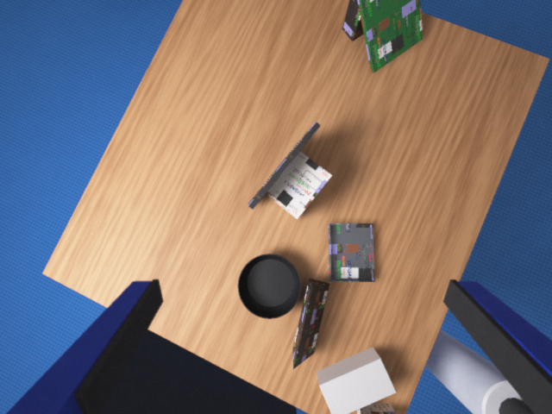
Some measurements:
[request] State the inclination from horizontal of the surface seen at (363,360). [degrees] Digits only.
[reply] 90
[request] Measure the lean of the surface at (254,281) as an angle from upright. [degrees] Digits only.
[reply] 90
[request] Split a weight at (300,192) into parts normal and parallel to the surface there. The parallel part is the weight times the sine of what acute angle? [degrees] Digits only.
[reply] 0
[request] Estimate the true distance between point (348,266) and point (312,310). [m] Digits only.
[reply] 0.100
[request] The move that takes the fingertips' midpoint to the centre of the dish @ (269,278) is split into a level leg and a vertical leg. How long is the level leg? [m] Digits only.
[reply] 0.077
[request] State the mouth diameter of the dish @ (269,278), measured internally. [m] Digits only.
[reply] 0.100
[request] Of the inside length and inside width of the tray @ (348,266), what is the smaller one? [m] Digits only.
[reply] 0.069
